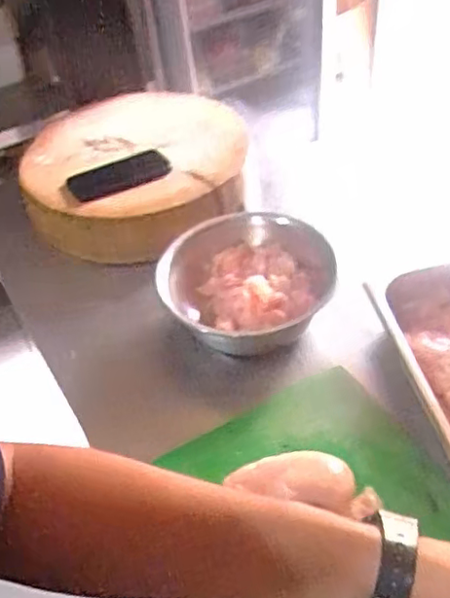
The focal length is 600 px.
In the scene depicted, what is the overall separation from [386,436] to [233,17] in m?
1.481

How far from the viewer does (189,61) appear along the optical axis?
197.3 centimetres

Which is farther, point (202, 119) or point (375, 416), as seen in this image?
point (202, 119)

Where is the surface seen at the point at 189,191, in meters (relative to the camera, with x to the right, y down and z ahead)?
(-0.054, -0.164, 0.939)

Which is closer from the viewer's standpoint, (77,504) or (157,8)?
(77,504)

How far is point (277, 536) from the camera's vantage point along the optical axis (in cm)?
33.0

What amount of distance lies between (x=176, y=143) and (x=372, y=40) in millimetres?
1873

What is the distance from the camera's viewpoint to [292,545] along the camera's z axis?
32.8cm

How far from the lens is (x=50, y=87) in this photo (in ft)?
5.470

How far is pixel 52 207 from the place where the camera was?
92.4cm

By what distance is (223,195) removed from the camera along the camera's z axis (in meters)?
0.937

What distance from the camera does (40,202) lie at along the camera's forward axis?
91.8 centimetres

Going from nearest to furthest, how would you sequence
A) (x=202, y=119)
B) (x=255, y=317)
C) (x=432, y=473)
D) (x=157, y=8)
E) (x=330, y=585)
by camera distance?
(x=330, y=585)
(x=432, y=473)
(x=255, y=317)
(x=202, y=119)
(x=157, y=8)

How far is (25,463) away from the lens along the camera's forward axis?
0.369 meters

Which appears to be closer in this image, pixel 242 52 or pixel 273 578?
pixel 273 578

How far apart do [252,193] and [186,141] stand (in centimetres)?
15.1

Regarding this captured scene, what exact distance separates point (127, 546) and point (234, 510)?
0.069 m

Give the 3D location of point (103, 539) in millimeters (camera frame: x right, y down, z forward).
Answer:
(-72, 142, 348)

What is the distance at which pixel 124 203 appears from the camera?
0.931 meters

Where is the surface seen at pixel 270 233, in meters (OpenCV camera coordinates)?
(0.065, -0.092, 0.869)

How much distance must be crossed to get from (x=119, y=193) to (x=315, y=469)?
0.546 m

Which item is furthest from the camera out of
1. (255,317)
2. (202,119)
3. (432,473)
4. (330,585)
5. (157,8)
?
(157,8)

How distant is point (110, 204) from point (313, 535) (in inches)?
27.61
